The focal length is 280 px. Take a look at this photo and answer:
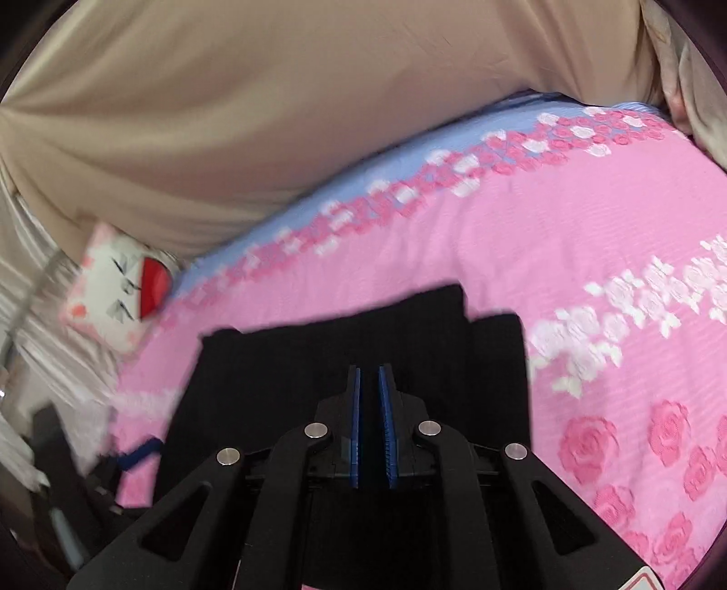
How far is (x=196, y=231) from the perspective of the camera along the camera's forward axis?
578 mm

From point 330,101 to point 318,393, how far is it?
1.198ft

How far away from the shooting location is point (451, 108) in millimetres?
344

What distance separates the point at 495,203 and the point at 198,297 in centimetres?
59.9

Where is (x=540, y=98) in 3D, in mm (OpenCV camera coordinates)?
(298, -351, 307)

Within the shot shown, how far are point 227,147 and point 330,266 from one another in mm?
272

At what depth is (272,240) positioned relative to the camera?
498mm

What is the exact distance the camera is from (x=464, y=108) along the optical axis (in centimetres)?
34.6

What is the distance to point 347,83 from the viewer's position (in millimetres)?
286

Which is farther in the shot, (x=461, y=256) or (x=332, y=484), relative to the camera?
(x=461, y=256)

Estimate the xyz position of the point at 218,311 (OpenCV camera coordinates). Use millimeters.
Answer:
(-254, 12, 439)

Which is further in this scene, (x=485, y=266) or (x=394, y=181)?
(x=394, y=181)

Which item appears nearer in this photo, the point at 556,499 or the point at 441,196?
the point at 556,499

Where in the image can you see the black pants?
(318, 363)

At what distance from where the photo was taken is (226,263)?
581 mm

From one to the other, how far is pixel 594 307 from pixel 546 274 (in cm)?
4.7

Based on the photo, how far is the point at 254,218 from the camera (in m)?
0.562

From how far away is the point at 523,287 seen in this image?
0.183 m
